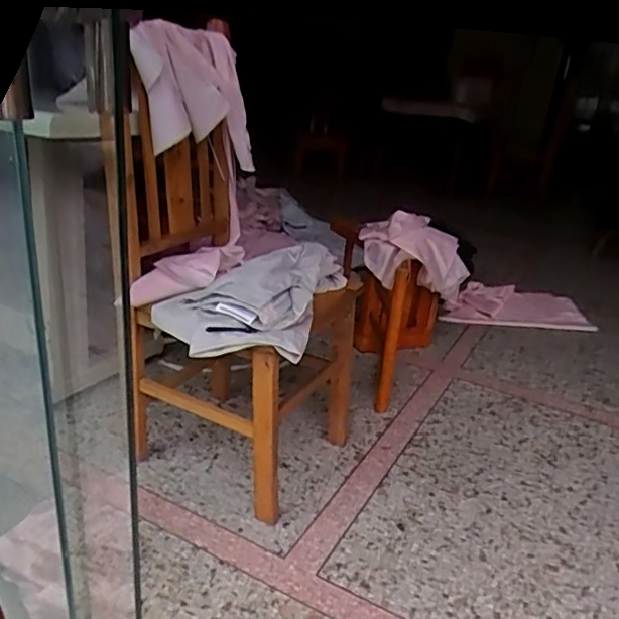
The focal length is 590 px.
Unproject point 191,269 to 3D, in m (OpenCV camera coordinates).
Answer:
(-0.236, -0.079, 1.171)

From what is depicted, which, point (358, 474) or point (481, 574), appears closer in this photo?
point (481, 574)

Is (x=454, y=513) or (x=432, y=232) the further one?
(x=432, y=232)

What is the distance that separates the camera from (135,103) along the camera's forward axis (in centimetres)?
106.7

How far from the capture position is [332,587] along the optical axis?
1.037 m

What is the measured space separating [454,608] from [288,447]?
50.1 cm

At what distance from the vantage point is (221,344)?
0.997 metres

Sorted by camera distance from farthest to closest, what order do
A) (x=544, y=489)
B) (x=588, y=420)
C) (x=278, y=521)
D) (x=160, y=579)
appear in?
(x=588, y=420)
(x=544, y=489)
(x=278, y=521)
(x=160, y=579)

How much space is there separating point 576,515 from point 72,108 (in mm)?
1307

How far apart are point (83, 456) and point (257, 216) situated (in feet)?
5.121

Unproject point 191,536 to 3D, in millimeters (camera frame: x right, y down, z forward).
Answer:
(-223, 428, 1106)

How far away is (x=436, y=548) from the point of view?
3.685 ft

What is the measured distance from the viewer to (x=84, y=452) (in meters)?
1.318

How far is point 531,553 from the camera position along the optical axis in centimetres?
113.3

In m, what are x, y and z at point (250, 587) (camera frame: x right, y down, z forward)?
(-0.102, 0.481, 1.017)

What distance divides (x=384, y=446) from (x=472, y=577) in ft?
1.271

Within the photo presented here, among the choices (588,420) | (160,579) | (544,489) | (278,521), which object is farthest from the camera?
(588,420)

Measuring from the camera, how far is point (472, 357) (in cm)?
176.7

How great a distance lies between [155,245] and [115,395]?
0.446m

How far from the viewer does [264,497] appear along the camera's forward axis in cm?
114.8

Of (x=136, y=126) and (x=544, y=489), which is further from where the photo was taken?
(x=544, y=489)

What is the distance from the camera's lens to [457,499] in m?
1.250

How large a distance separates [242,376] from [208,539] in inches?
20.96
